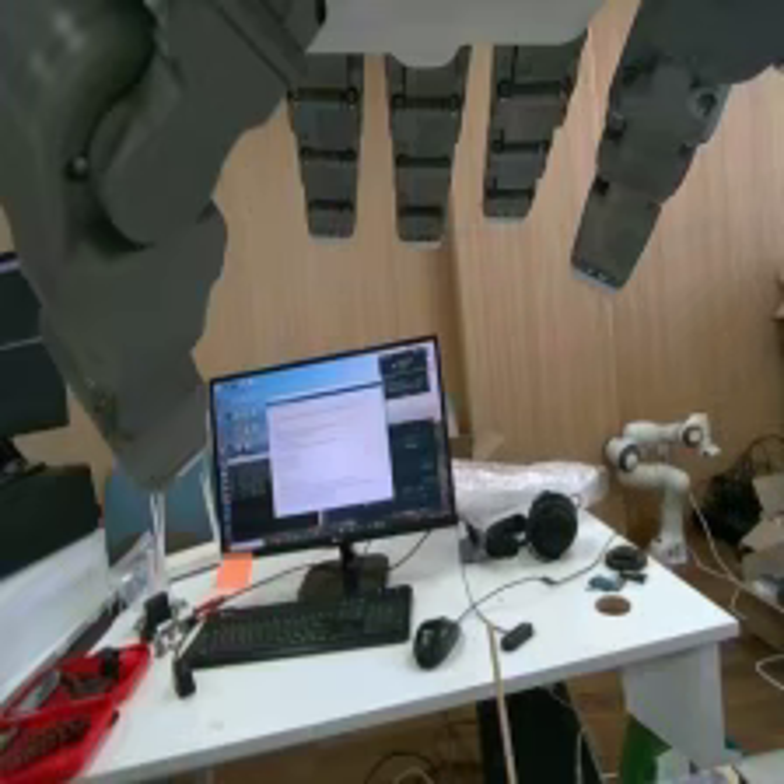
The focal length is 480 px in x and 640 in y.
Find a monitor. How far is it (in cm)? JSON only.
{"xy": [341, 449], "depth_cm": 107.5}
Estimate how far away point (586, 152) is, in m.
2.60
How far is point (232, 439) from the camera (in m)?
1.09
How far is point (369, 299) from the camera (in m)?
2.68
